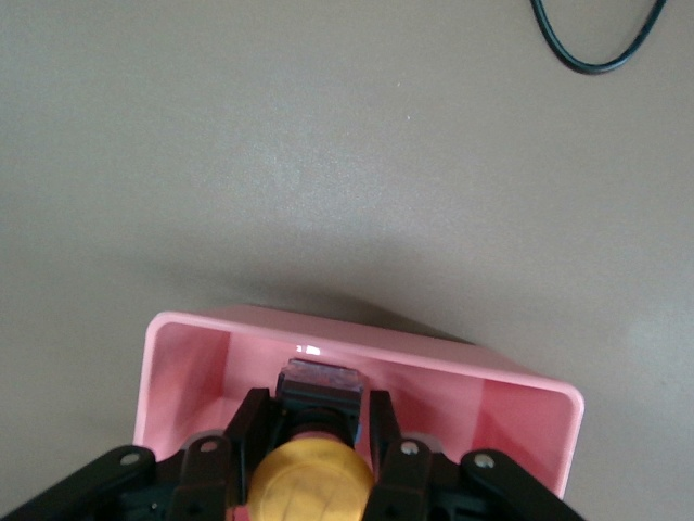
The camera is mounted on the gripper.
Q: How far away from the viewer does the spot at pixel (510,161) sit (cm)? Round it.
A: 20 cm
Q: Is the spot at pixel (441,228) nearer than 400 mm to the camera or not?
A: yes
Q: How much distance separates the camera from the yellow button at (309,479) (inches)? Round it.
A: 4 in
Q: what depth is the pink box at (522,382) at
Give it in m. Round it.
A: 0.13 m
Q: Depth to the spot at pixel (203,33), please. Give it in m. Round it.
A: 0.20 m
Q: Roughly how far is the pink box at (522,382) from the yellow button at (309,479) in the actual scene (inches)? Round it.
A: 3 in
